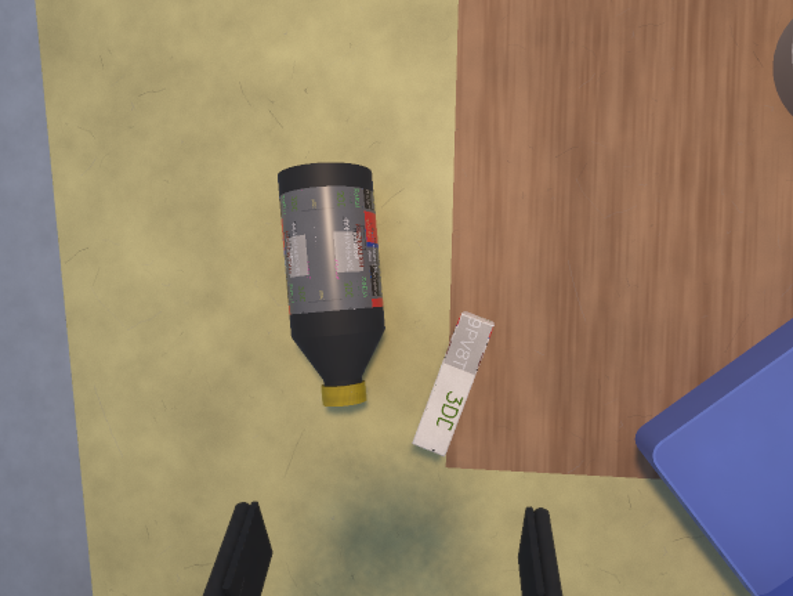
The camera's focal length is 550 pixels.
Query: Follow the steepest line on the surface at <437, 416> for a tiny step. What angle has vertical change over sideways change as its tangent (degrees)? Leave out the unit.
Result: 0
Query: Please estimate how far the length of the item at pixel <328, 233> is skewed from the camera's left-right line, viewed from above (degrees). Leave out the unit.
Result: 85
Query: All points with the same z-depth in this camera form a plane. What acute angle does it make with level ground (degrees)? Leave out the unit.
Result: 10
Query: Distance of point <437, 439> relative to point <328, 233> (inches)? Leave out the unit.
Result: 6
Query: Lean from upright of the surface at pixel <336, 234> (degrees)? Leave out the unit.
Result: 68
